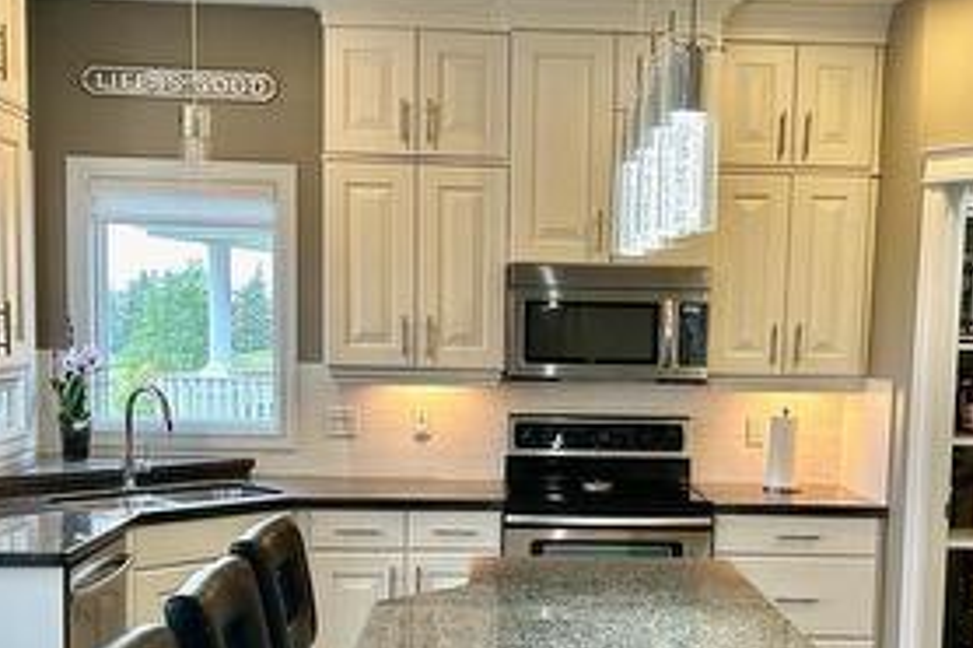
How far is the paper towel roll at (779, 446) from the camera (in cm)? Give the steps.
Edge pixels: (782, 408), (780, 494)
Actual size ≈ 34.2 cm
Apparent size = sqrt((782 - 780)^2 + (494 - 408)^2) = 86 px
Focal length ≈ 1190 px
Distance from the camera = focal length * actual size / apparent size = 1190 * 34.2 / 86 = 473.2 cm
